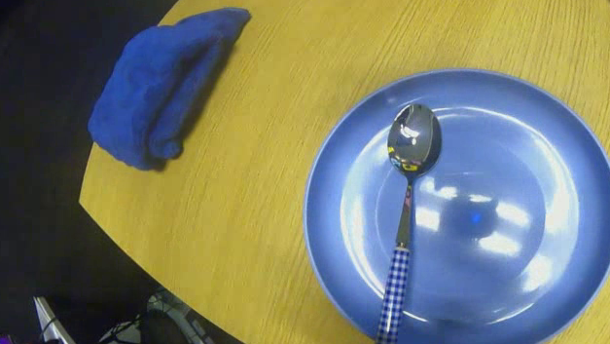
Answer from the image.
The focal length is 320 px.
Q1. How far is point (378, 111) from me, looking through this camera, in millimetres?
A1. 211 millimetres

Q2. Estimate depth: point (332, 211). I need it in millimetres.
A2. 215 millimetres

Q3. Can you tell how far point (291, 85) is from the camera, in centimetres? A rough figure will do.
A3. 28 centimetres

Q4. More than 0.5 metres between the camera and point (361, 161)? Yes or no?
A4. no

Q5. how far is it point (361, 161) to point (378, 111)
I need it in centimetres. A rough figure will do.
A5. 4 centimetres

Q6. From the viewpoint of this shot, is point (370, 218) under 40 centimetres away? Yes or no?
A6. yes

